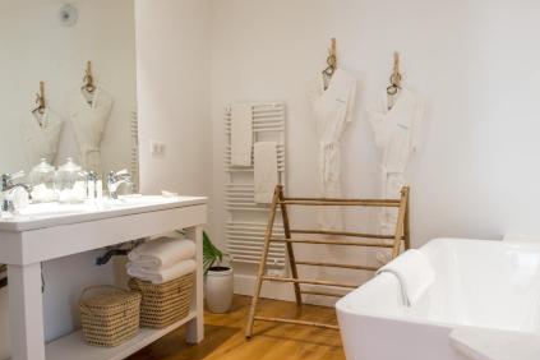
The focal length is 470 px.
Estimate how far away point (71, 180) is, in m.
2.330
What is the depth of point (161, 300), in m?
2.377
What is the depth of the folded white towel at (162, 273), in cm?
232.8
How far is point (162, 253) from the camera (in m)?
2.340
